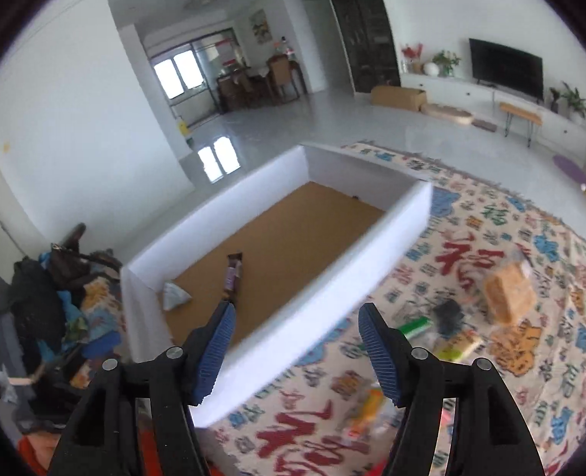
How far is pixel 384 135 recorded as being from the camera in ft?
6.028

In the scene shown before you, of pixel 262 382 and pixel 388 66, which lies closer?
pixel 262 382

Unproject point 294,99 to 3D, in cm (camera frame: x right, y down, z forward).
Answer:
(2.4, -242.3, 363.1)

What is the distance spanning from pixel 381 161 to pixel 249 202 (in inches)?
10.93

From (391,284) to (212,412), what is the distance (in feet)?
0.991

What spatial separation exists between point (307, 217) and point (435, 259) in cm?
25.1

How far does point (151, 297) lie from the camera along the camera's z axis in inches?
15.08

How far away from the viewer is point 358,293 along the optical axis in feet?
0.979

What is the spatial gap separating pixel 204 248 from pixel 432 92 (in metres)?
2.946

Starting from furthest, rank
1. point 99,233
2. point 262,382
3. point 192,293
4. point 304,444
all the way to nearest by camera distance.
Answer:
point 99,233 > point 192,293 > point 262,382 > point 304,444

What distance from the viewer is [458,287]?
0.274 metres

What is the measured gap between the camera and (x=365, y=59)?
8.067ft

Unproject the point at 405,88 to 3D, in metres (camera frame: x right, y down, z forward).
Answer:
(1.311, -1.769, 2.132)

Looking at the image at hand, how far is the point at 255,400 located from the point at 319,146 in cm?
47.3

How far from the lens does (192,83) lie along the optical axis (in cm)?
376.1

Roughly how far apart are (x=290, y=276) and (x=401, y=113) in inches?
102.06

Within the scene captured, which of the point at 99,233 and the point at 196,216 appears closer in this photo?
the point at 196,216

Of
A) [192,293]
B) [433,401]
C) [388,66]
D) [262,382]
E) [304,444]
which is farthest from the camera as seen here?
[388,66]

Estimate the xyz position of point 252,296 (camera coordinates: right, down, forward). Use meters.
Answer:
(-0.063, 0.092, 0.359)

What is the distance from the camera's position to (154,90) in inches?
97.61

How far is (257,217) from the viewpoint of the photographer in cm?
50.4

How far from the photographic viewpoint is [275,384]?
258 millimetres

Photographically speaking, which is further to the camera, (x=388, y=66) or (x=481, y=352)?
(x=388, y=66)
